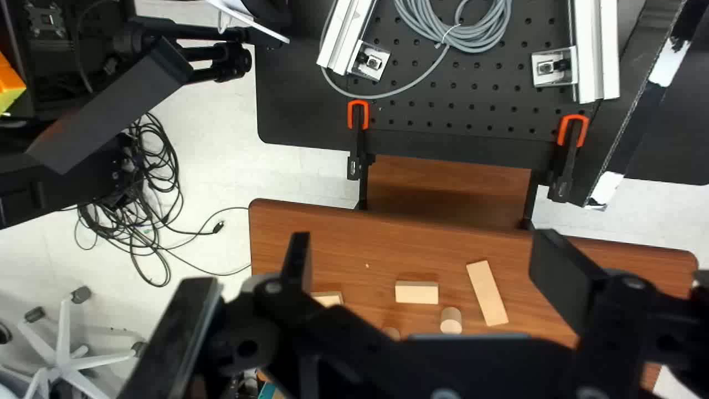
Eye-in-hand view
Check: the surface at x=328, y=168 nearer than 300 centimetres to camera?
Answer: Yes
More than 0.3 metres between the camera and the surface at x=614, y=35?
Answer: Yes
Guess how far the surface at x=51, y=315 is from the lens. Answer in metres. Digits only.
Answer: 2.101
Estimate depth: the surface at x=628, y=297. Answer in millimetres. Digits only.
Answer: 108
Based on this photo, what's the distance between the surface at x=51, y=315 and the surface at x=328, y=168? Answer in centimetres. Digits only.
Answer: 177.2
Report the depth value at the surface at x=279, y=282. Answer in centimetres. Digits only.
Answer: 11.7
